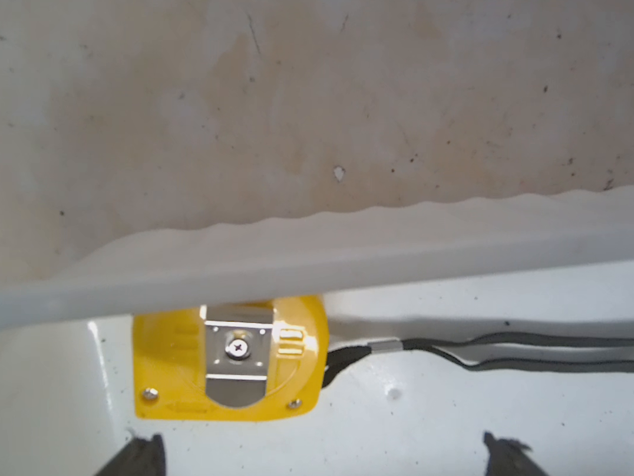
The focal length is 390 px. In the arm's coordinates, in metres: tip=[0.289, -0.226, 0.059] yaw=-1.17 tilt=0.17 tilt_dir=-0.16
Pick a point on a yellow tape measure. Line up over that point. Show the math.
Yellow tape measure: at (225, 363)
Going straight down, the gripper lands at: (302, 386)
Gap right in the picture ≈ -0.021 m
Gap up in the picture ≈ 0.009 m
Picture right, in the arm's axes = (cos(yaw), sin(yaw)) = (cos(-1.17), sin(-1.17)) = (0.390, -0.921)
Picture up, in the arm's axes = (-sin(yaw), cos(yaw)) = (0.921, 0.390)
Move = gap right * picture right + gap up * picture up = -0.021 * (0.390, -0.921) + 0.009 * (0.921, 0.390) = (0.000, 0.023) m
Target = tip + move = (0.289, -0.226) + (0.000, 0.023) = (0.289, -0.203) m
Length of the move = sqrt(0.000^2 + 0.023^2) = 0.023 m
Lined up before the move (within 0.02 m)? 0.023 >= 0.02, so no
